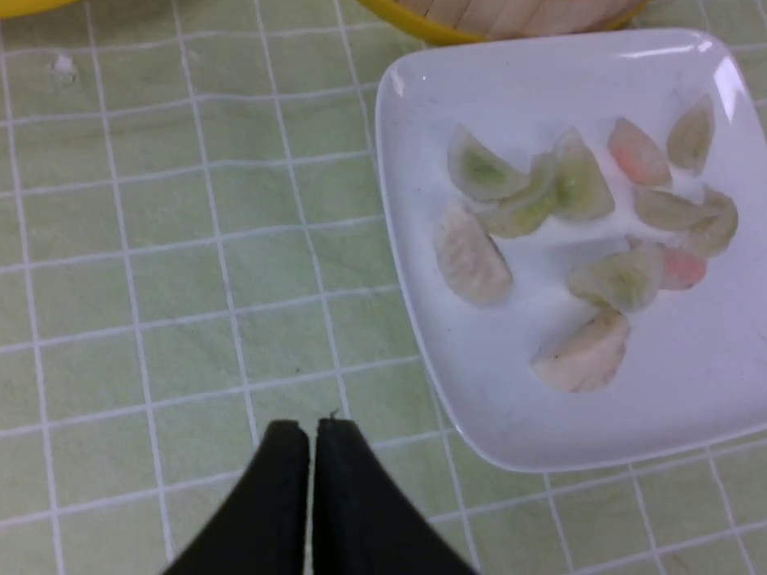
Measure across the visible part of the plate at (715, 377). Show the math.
Actual span ~ 24.6 cm
Edge pixels: (567, 37), (635, 459)
Apparent span = sqrt((635 - 567)**2 + (459 - 37)**2) = 427 px
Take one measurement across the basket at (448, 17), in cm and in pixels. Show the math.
Actual span ~ 15.4 cm
Edge pixels: (380, 17), (630, 17)
Apparent span = 630 - 380 = 250 px
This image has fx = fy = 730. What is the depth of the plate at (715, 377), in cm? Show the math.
Distance = focal length * actual span / apparent span = 730 * 24.6 / 427 = 42.1 cm
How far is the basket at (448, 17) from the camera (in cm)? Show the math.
Distance = focal length * actual span / apparent span = 730 * 15.4 / 250 = 45.0 cm
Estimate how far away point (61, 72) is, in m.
0.406
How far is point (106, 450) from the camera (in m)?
0.350
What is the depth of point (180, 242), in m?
0.387
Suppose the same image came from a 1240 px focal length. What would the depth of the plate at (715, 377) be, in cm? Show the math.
Distance = focal length * actual span / apparent span = 1240 * 24.6 / 427 = 71.4 cm
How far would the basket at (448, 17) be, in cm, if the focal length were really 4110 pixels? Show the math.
Distance = focal length * actual span / apparent span = 4110 * 15.4 / 250 = 253.2 cm
